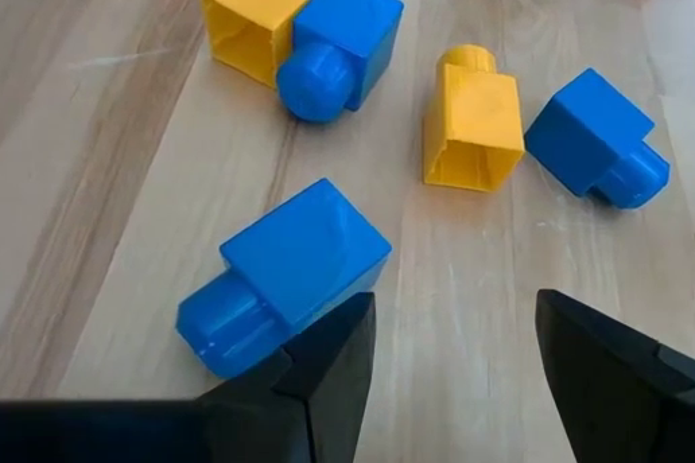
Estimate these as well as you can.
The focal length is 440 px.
Question: A horizontal line sweeps up the photo from the bottom edge. Which of the blue block at pixel 306,257 or the yellow block at pixel 473,128 does it touch first?
Answer: The blue block

Question: Picture this frame reflected across its horizontal center line. On which side of the blue plastic brick at pixel 345,24, left or right, does the yellow block at pixel 473,128 land?
Answer: Right

Question: If this photo were rotated a quarter turn clockwise, would the blue plastic brick at pixel 345,24 end up above or below the yellow block at pixel 473,128?
Answer: Above

